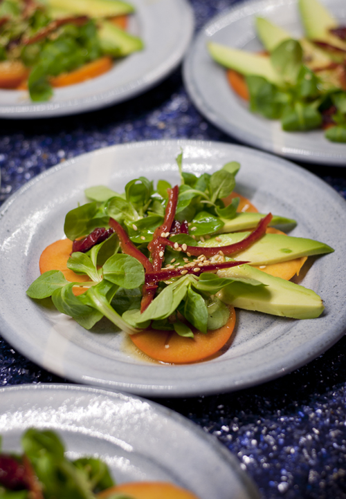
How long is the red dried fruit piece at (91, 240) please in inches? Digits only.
1.2

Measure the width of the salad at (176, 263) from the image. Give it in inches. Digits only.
7.1

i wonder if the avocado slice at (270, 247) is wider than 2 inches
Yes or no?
no

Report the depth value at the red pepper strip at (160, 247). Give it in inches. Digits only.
15.7

